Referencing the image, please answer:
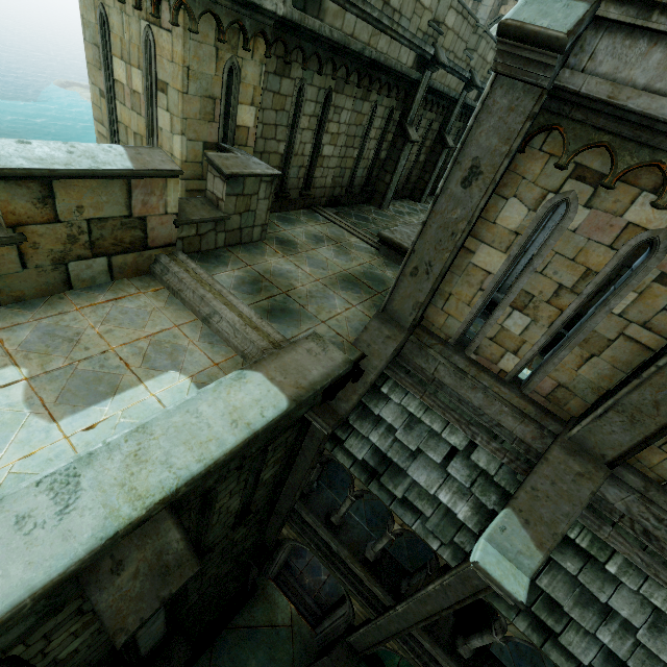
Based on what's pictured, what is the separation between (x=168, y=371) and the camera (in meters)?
4.49

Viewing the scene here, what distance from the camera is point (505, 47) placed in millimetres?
3326

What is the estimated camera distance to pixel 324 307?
6301 mm

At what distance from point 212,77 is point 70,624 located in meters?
8.13

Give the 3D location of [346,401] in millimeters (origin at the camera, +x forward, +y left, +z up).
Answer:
(5508, -215, -1127)

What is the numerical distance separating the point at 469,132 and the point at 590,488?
481cm

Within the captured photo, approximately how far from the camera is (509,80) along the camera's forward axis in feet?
12.0

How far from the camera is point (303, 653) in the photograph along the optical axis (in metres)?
10.1

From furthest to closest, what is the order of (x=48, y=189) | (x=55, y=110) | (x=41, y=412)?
(x=55, y=110), (x=48, y=189), (x=41, y=412)

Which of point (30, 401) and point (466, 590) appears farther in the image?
point (466, 590)

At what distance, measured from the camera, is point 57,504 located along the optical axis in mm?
2557

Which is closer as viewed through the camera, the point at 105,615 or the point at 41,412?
the point at 105,615

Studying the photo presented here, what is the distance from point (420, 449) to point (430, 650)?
451 cm

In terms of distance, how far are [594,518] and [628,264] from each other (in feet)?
15.0

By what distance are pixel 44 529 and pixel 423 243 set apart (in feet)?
16.4

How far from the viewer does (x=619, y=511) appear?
4707mm

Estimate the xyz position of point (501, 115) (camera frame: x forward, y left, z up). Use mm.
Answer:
(3795, -1915, 2484)

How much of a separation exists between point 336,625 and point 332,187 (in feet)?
41.7

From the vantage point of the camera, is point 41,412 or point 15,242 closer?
point 41,412

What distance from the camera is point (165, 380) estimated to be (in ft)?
14.3

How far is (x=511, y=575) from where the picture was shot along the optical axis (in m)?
4.31

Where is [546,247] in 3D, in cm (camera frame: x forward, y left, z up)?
(418, -267, 108)

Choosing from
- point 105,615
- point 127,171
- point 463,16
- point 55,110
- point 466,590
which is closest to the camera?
point 105,615
